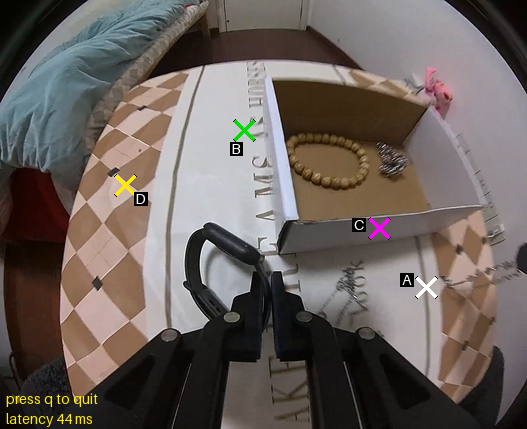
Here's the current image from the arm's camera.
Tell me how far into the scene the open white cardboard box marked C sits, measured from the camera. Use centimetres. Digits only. 10.5
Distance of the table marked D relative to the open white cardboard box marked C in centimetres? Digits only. 22.5
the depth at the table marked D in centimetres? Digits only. 17.1
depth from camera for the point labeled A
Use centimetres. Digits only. 14.0
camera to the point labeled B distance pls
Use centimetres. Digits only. 19.6
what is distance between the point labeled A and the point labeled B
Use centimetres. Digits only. 24.2
